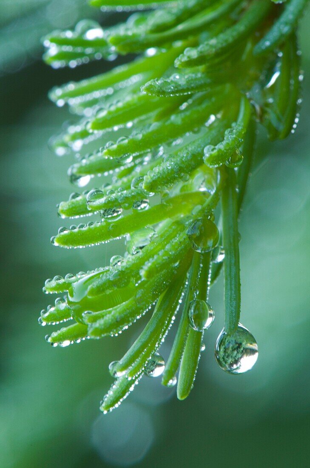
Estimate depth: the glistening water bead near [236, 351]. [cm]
around 4.7 cm
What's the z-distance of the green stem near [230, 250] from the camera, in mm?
around 46 mm
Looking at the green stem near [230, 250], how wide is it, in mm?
around 1 mm
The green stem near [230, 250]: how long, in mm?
around 11 mm
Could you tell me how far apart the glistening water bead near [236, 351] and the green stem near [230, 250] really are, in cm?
around 0.7 cm
